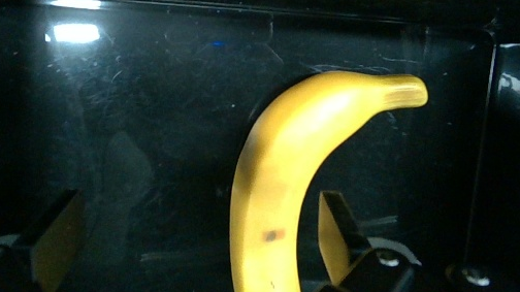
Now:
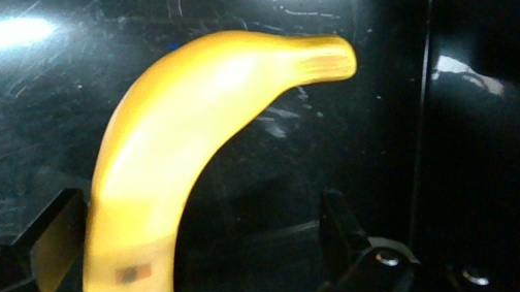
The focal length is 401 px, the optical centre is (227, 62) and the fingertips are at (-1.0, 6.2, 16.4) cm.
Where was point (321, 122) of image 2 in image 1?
[404, 139]
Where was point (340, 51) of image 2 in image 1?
[417, 87]
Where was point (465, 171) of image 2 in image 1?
[516, 180]
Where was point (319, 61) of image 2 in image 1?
[400, 94]
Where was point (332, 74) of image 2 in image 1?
[410, 103]
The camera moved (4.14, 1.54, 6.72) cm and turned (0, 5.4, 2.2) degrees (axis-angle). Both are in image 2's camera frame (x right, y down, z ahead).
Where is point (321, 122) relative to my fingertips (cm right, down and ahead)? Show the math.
In image 1: (404, 139)
Lens distortion: small
With the camera's turn undone = (404, 139) rotated by (0, -5.4, -2.2) degrees = (363, 130)
Parallax in x = 363 - 321 = 42 px
Pixels from centre = 363 - 227 = 136 px
Depth = (focal length * move right - pixels from centre * move ahead) / parallax = (401 * 4.14 - 136 * 6.72) / 42 = (1660.14 - 913.92) / 42 = 746.22 / 42 = 17.8 cm
Right of the camera = (x - centre x) * depth / focal length = (321 - 227) * 17.8 / 401 = 4.2 cm
Down from the camera = (y - centre y) * depth / focal length = (122 - 62) * 17.8 / 401 = 2.7 cm
From the fingertips = (right, down, depth) - fingertips = (4.2, 2.7, 17.8) - (-1.0, 6.2, 16.4) = (5.2, -3.5, 1.4) cm
Between the fingers? no
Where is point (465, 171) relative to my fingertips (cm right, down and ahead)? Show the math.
In image 1: (516, 180)
Lens distortion: small
With the camera's turn undone = (516, 180) rotated by (0, -5.4, -2.2) degrees = (466, 163)
Parallax in y = 163 - 171 = -8 px, too small to triangulate
Estimated depth ≈ 15.6 cm
Right of the camera ≈ 9.4 cm
Down from the camera ≈ 4.3 cm
From the fingertips = (right, down, depth) - fingertips = (9.4, 4.3, 15.6) - (-1.0, 6.2, 16.4) = (10.4, -1.9, -0.8) cm
Between the fingers? no
